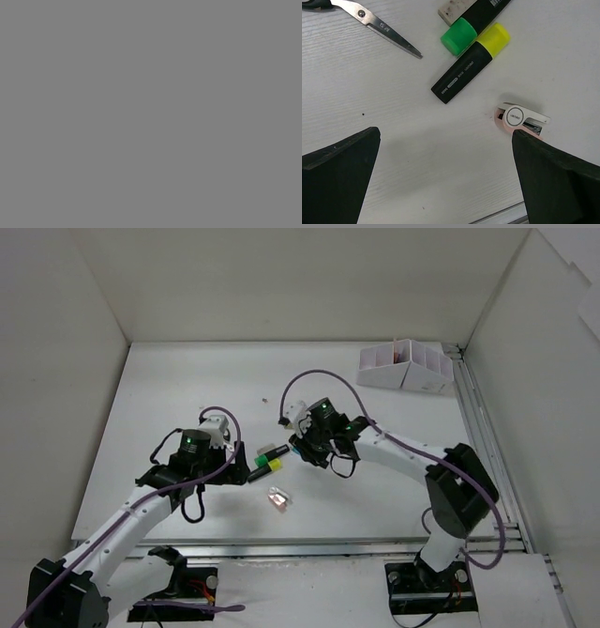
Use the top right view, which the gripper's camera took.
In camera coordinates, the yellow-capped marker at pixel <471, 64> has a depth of 23 centimetres.
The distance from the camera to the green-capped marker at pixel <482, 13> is 23 centimetres.
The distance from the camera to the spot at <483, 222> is 28 centimetres.
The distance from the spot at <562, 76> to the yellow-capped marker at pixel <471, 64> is 13 centimetres.
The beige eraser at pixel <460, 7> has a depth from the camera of 23 centimetres.
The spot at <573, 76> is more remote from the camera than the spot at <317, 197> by 20 centimetres.
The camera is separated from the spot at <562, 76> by 28 centimetres.
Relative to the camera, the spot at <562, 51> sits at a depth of 27 centimetres.
